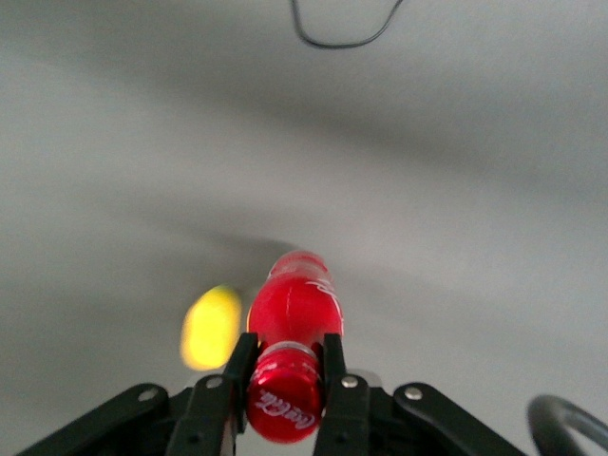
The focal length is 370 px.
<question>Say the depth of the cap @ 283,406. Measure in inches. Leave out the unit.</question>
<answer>4.7</answer>
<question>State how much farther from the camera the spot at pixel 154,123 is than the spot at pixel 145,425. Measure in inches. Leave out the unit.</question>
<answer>10.9</answer>
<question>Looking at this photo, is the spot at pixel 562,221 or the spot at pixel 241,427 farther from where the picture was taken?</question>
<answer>spot at pixel 562,221</answer>
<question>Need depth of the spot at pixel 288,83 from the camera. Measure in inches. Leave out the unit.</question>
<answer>14.2</answer>
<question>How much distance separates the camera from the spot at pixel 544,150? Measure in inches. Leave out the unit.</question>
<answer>14.3</answer>
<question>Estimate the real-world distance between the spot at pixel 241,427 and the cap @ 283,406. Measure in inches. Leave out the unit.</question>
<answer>0.6</answer>
